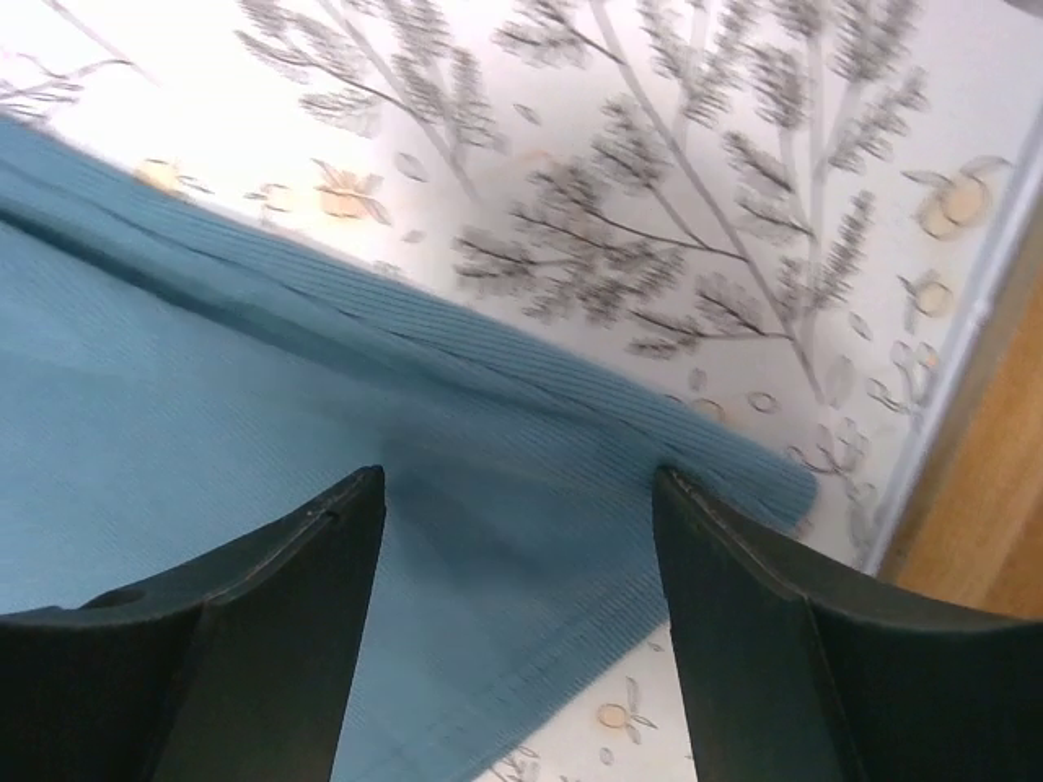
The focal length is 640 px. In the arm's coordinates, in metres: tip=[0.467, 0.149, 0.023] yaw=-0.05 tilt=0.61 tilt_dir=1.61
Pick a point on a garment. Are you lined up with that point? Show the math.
Garment: pixel (201, 370)
Where the gripper would land if it went straight down: (517, 473)
Error right in the picture ≈ -0.077 m
Error up in the picture ≈ 0.023 m
Picture right, in the arm's axes = (cos(yaw), sin(yaw)) = (cos(-0.05), sin(-0.05)) = (0.999, -0.050)
Picture up, in the arm's axes = (-sin(yaw), cos(yaw)) = (0.050, 0.999)
Move = error right × picture right + error up × picture up = -0.077 × (0.999, -0.050) + 0.023 × (0.050, 0.999) = (-0.076, 0.027) m
New position = tip + move = (0.467, 0.149) + (-0.076, 0.027) = (0.391, 0.176) m
Length of the move = √((-0.076)² + 0.027²) = 0.081 m
Lined up (within 0.02 m)? 0.081 ≥ 0.02, so no
